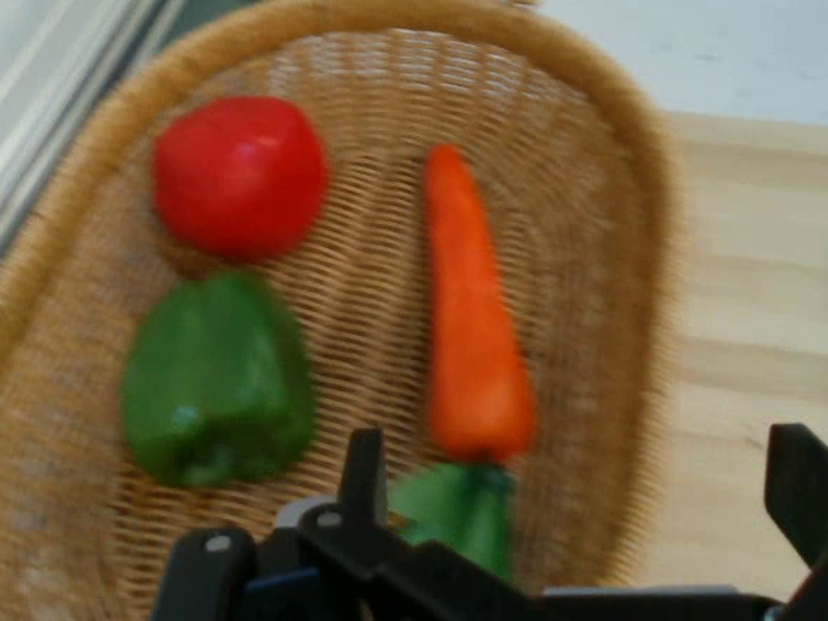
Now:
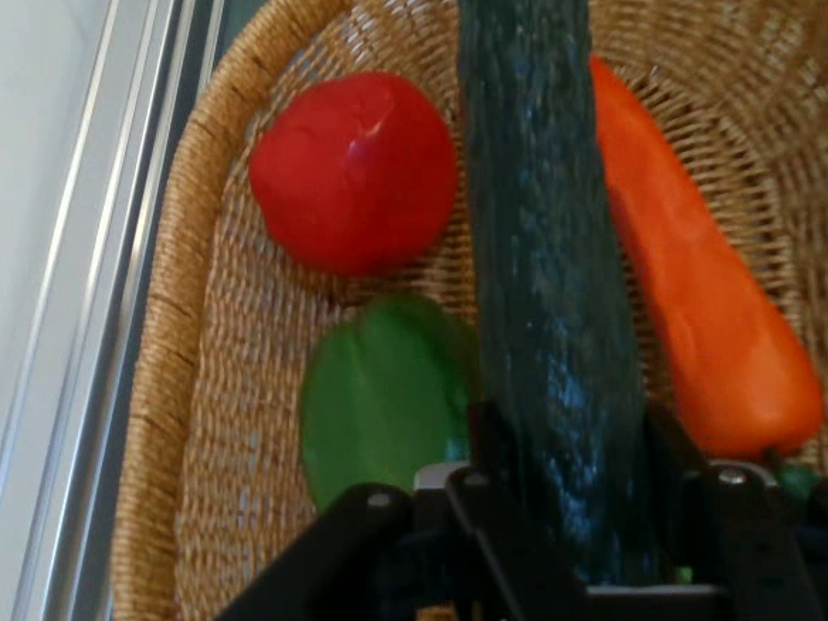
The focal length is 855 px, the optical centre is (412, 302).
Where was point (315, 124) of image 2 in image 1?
[220, 122]
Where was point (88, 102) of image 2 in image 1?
[26, 65]
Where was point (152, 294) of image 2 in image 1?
[37, 213]
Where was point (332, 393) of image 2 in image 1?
[164, 327]
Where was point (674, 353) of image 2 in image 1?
[440, 372]
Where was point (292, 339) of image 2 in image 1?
[141, 295]
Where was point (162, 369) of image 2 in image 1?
[25, 274]
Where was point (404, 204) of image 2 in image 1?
[272, 207]
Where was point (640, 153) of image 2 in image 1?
[463, 226]
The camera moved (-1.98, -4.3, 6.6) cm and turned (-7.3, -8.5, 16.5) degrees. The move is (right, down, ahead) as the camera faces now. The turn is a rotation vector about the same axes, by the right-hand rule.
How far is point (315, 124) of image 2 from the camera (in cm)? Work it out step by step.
Same point in image 1: (220, 122)
Lens distortion: small
With the camera's turn undone = (220, 122) rotated by (7.3, 8.5, -16.5) degrees = (286, 57)
Disparity in y = 57 - 124 = -67 px
Pixels from centre = 57 - 302 = -245 px
Depth = (focal length * move down - pixels from centre * move ahead) / disparity = (855 * (-4.3) - (-245) * 6.6) / (-67) = (-3676.5 - (-1617)) / (-67) = -2059.5 / (-67) = 30.7 cm
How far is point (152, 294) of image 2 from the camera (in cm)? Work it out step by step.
Same point in image 1: (37, 213)
Lens distortion: small
With the camera's turn undone = (37, 213) rotated by (7.3, 8.5, -16.5) degrees = (150, 199)
Disparity in y = 199 - 294 = -95 px
Pixels from centre = 199 - 302 = -103 px
Depth = (focal length * move down - pixels from centre * move ahead) / disparity = (855 * (-4.3) - (-103) * 6.6) / (-95) = (-3676.5 - (-679.8)) / (-95) = -2996.7 / (-95) = 31.5 cm
